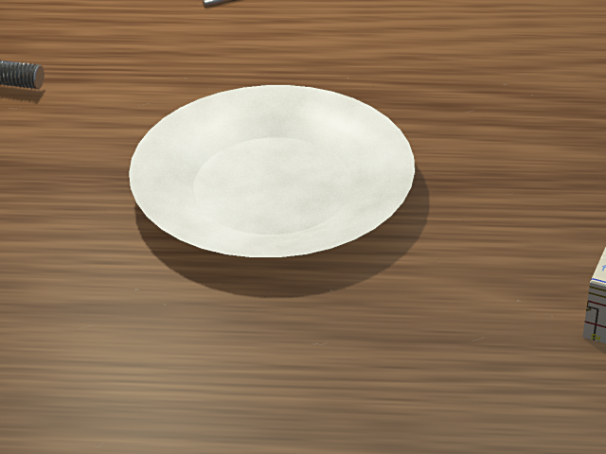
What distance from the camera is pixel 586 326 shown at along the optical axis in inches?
29.44

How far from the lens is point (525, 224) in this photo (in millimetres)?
824

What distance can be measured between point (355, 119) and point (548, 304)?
17.8 cm

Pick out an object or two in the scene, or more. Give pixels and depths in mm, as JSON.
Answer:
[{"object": "plate", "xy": [272, 171], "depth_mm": 860}]

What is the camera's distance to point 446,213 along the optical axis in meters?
0.83

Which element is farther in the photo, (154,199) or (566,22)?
(566,22)

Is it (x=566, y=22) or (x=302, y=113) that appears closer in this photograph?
(x=302, y=113)

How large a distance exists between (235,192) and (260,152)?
0.131 feet

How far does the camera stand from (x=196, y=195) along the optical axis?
84.5 cm

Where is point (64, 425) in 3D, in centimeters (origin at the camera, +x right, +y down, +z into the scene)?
(-11.4, 9.5, 71.5)

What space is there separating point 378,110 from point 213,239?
0.17 m

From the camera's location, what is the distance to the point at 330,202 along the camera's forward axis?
0.84m

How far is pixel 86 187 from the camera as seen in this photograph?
0.86 metres

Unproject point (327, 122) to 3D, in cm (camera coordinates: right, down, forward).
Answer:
(1.4, -6.2, 88.5)

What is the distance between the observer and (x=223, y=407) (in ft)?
2.37

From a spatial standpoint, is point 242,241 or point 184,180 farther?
point 184,180

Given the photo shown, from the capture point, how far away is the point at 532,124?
0.90m

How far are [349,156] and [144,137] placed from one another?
0.12 meters
